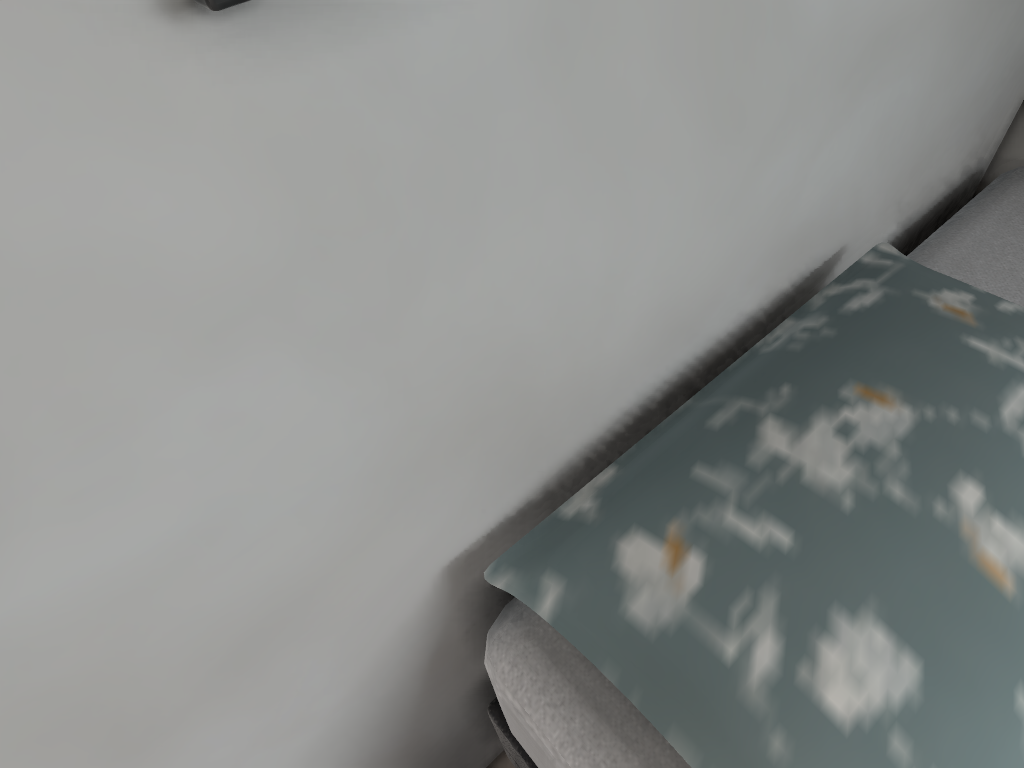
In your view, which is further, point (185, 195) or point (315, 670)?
point (315, 670)

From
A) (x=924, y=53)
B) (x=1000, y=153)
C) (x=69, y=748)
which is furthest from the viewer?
(x=1000, y=153)

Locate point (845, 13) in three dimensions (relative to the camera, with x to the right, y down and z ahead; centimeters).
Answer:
(29.8, -33.1, 55.5)

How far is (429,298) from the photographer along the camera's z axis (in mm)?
409

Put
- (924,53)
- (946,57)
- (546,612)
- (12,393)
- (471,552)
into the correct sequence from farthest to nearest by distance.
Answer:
1. (946,57)
2. (924,53)
3. (471,552)
4. (546,612)
5. (12,393)

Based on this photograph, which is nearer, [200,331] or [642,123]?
[200,331]

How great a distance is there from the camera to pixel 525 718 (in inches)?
24.22

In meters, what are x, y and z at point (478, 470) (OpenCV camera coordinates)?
(-0.031, 0.079, 0.570)

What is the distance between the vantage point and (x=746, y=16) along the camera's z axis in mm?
466

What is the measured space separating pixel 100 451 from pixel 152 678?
0.697 feet

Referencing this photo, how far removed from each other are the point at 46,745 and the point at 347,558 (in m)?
0.218

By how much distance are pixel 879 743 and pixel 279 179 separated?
53.0 cm

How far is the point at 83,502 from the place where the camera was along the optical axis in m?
0.325

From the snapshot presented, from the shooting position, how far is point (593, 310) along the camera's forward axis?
0.550m

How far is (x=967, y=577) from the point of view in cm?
49.3

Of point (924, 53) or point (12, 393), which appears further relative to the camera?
point (924, 53)

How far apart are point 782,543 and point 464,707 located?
1.962 ft

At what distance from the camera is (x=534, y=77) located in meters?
0.367

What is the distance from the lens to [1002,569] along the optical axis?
498 mm

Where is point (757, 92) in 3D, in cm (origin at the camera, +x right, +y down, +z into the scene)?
(21.0, -24.9, 53.2)

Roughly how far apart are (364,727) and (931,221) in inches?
49.22

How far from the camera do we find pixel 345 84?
0.295 meters

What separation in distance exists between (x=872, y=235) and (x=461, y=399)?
796 millimetres
